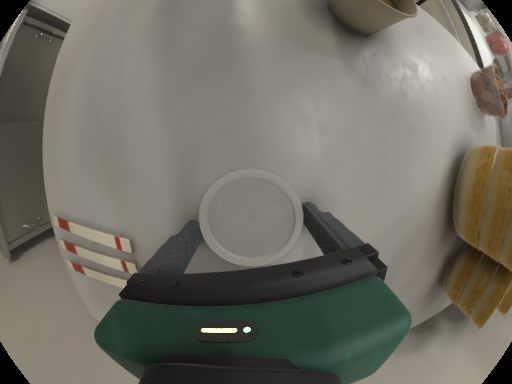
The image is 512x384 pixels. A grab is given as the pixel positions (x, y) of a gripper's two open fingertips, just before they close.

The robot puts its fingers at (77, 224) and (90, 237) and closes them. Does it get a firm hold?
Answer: No

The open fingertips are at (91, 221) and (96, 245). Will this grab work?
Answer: Yes

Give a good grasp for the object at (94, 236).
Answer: [[81, 218], [88, 242]]

